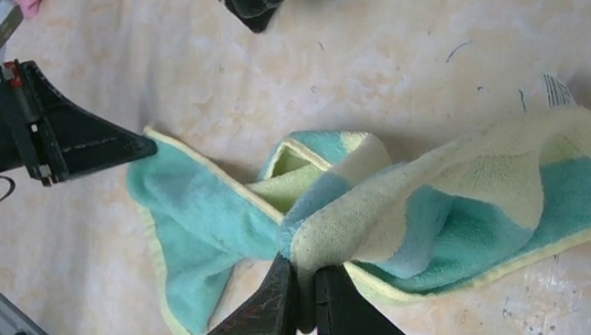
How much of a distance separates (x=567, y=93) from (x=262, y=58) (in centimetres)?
22.7

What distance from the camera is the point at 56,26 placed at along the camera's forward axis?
24.86 inches

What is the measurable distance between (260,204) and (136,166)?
0.185 m

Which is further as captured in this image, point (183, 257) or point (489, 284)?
point (183, 257)

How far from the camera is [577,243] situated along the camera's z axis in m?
0.232

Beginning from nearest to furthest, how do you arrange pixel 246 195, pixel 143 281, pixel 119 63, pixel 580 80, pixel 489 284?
1. pixel 580 80
2. pixel 489 284
3. pixel 246 195
4. pixel 143 281
5. pixel 119 63

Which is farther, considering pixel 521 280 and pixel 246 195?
pixel 246 195

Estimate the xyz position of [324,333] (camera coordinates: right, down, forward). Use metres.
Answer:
(0.005, 0.029, 0.083)

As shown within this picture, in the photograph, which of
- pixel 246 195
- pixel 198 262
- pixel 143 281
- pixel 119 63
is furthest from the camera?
pixel 119 63

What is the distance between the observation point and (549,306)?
0.800 feet

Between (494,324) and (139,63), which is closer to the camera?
(494,324)

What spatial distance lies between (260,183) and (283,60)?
99mm

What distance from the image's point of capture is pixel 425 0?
303mm

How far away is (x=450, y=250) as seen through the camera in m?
0.244

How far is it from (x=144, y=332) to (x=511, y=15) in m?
0.416

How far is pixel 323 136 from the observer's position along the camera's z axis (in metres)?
0.329

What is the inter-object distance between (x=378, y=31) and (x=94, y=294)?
16.35 inches

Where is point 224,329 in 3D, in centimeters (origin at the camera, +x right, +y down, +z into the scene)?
(-1.2, 2.9, 8.6)

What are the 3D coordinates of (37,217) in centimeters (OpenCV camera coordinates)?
(-32.5, 6.4, 63.5)

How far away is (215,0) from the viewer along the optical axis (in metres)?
0.432

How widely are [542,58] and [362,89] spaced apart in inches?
4.47

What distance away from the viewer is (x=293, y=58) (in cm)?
37.0

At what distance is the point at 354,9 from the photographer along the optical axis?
1.106 ft
